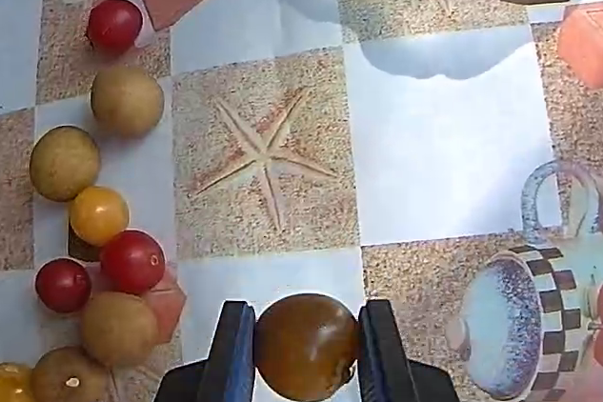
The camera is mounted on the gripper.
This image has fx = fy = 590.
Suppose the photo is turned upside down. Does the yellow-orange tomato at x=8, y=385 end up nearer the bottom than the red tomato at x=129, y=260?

no

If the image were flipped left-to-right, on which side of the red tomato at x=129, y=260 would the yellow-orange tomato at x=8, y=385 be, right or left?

right

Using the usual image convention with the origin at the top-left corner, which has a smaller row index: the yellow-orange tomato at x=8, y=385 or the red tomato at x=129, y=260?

the red tomato

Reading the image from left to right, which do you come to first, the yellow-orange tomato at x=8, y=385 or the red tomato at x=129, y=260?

the yellow-orange tomato

